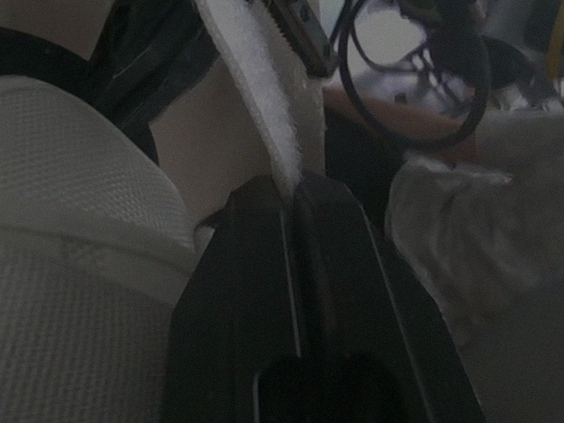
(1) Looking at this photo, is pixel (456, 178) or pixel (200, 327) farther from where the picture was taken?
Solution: pixel (456, 178)
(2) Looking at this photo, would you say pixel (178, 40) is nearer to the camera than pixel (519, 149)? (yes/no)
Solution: Yes.
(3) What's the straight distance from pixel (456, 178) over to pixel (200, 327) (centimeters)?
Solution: 92.3
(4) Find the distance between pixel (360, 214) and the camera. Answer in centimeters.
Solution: 7.6
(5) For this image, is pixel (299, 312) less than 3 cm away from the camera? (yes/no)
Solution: No.
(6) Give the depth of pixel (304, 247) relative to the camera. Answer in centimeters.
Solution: 7.1
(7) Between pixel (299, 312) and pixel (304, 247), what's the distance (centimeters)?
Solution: 1.1
